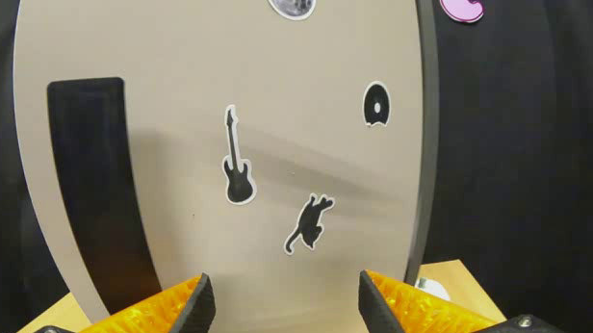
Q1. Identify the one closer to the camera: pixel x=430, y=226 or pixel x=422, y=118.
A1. Pixel x=422, y=118.

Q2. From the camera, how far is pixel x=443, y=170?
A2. 923 mm.

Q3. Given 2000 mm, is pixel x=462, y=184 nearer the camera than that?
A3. Yes

